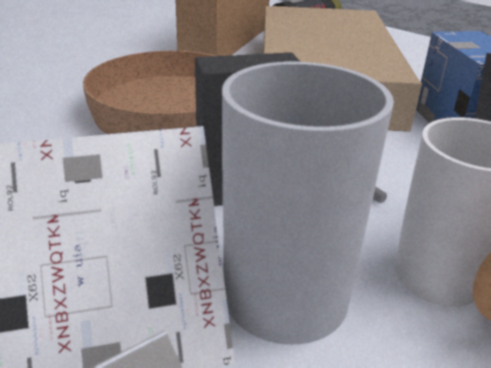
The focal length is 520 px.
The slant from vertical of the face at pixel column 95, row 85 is 8 deg.
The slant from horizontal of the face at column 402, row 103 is 90 deg.
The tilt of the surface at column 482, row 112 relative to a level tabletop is 90 deg.
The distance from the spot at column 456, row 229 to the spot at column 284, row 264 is 4 inches.
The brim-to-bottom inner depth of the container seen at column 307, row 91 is 5 inches.
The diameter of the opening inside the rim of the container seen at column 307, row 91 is 3 inches.
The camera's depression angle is 33 deg.
